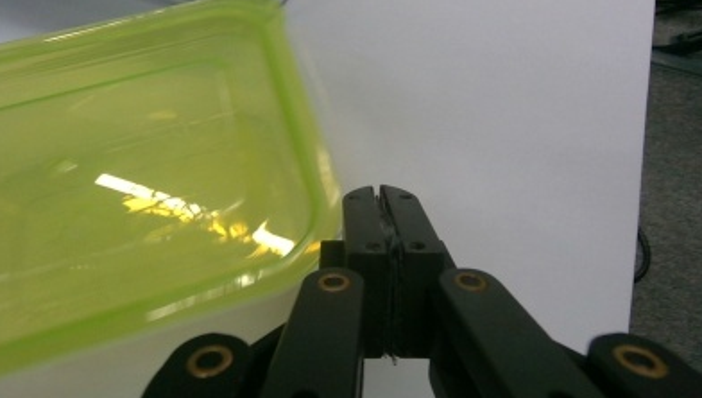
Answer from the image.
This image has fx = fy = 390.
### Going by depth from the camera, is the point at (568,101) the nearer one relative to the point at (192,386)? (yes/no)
no

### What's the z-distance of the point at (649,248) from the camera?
936 mm

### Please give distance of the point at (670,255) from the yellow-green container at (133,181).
1151 mm

